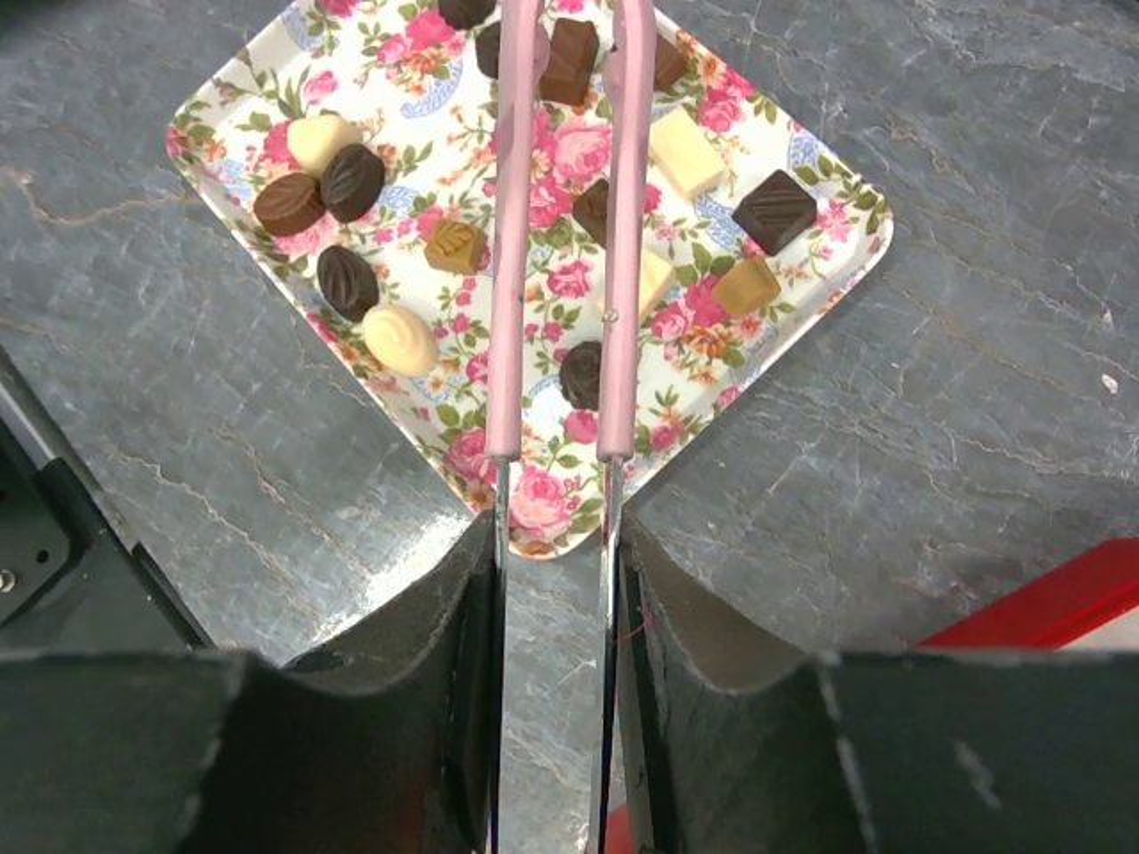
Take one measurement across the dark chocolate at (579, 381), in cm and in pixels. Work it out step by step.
Real span: about 2.7 cm
Opposite edges: (578, 407), (581, 343)
Apparent span = sqrt((581 - 578)^2 + (407 - 343)^2) = 64 px
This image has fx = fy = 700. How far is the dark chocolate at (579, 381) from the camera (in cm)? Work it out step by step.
Depth = focal length * real span / apparent span = 700 * 2.7 / 64 = 29.5 cm
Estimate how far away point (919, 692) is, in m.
0.033
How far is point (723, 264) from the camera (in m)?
0.302
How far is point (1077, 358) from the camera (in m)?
0.277
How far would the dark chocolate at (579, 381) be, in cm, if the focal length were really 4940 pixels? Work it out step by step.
Depth = focal length * real span / apparent span = 4940 * 2.7 / 64 = 208.4 cm
